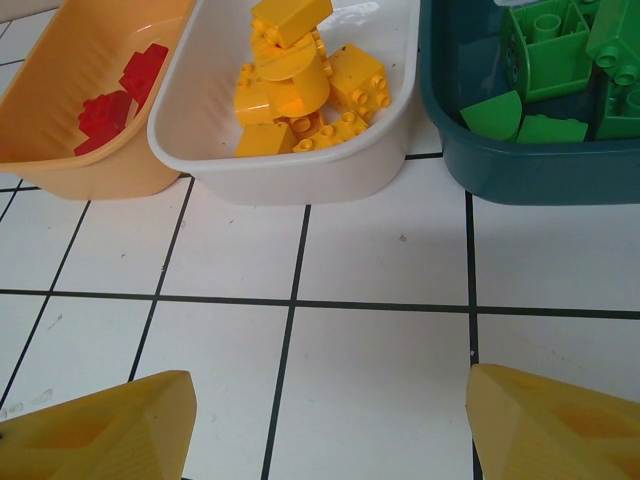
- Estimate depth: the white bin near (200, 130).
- I'd estimate 28.4 cm.
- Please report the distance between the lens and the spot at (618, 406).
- I'd say 6.8 cm.
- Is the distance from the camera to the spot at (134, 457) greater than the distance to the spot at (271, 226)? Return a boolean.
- False
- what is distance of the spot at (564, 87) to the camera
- The camera is 21.4 cm from the spot at (564, 87).
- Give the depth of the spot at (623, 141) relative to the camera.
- Somewhere near 14.9 cm.
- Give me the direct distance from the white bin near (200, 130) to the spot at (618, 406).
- approx 27.9 cm
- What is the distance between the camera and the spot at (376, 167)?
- Around 21.8 cm.
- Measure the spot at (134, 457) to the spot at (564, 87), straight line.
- Best guess: 25.3 cm.
